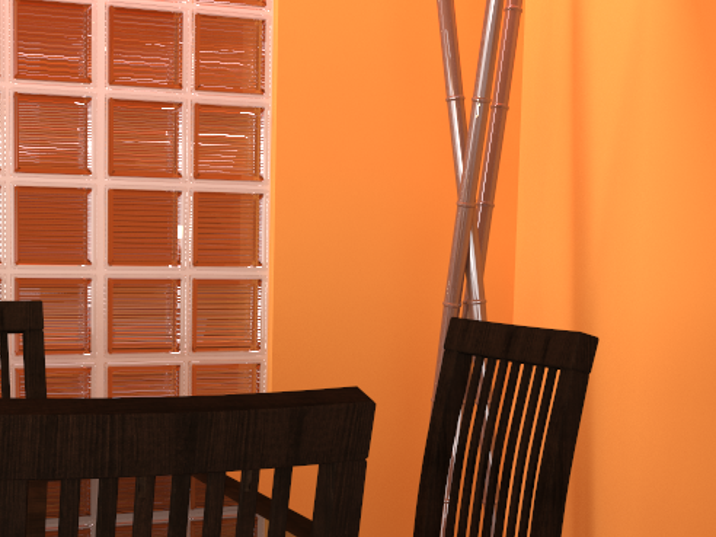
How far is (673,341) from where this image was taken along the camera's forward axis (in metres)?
2.44

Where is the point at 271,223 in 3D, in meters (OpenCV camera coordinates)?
(-0.18, -0.09, 2.70)

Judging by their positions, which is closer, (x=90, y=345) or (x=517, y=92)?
(x=90, y=345)

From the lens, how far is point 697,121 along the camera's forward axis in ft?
7.86

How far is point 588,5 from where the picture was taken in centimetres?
271

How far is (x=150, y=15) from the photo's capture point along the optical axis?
2577 millimetres

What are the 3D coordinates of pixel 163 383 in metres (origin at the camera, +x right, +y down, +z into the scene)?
(-0.40, 0.23, 2.61)

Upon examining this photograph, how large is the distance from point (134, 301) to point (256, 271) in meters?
0.27

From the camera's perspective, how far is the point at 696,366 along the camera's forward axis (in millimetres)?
2380

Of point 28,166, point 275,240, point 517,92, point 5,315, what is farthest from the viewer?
point 517,92

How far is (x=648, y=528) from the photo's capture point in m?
2.49

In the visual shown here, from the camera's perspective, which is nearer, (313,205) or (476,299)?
(476,299)

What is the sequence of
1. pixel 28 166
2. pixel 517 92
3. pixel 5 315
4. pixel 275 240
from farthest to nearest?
pixel 517 92, pixel 275 240, pixel 28 166, pixel 5 315

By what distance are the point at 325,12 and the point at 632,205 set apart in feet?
2.44

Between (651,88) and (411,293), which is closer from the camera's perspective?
(651,88)

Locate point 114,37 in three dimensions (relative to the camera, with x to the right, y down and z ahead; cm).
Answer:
(-48, -45, 255)

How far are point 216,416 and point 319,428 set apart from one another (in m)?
0.08

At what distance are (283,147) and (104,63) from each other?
400 millimetres

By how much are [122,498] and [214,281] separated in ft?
3.55

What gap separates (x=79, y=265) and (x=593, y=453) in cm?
111

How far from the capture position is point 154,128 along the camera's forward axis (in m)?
2.59

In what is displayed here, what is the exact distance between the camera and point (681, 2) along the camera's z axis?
245cm

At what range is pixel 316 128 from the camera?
8.92 ft
